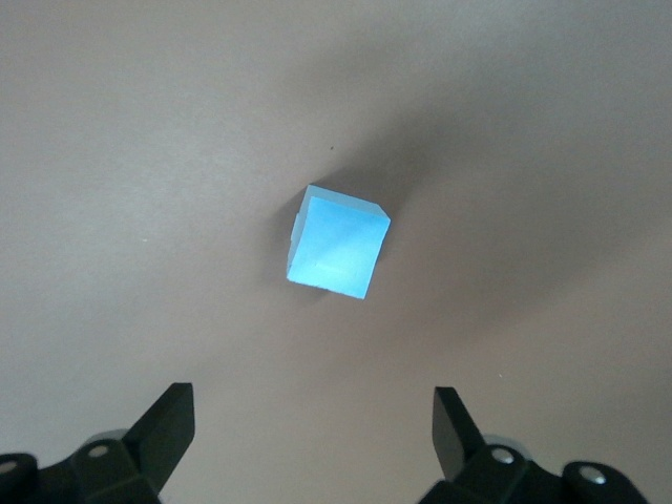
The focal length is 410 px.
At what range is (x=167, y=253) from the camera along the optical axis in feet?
1.072

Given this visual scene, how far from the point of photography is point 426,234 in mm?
343

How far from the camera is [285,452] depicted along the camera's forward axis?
15.55 inches

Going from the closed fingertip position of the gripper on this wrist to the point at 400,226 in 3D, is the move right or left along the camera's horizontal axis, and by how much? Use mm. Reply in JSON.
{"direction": "right", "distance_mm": 61}

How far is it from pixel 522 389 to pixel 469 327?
0.307 ft

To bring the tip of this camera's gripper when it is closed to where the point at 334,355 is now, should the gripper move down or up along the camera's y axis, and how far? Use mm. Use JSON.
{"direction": "down", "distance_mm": 27}

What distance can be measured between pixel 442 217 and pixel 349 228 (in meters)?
0.103

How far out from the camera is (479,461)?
10.4cm

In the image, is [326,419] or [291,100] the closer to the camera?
[291,100]

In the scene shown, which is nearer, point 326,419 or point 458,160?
point 458,160

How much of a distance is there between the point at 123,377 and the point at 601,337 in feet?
1.459

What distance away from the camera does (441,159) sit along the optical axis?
1.066 feet

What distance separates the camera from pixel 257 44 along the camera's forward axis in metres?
0.288

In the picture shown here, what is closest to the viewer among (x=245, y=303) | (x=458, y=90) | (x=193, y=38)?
(x=193, y=38)

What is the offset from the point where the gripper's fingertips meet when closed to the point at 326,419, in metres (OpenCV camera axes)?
(-0.002, 0.093, 0.223)

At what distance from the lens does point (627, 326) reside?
1.273 feet

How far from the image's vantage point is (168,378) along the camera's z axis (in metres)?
0.360

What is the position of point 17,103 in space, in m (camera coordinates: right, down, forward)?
(-0.227, -0.108, 0.285)

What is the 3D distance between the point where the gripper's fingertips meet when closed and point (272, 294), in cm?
19.0

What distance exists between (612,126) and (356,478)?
400 mm

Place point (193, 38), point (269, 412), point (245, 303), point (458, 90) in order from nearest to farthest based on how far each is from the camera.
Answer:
point (193, 38), point (458, 90), point (245, 303), point (269, 412)

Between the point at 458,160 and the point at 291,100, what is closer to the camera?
the point at 291,100

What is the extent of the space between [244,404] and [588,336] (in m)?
0.333

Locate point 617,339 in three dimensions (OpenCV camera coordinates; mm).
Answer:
(271, 81, 392)

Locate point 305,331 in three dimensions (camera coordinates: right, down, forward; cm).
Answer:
(-3.0, 6.6, 35.9)

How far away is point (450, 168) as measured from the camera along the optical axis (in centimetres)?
32.8

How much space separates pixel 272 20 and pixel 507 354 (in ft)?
1.138
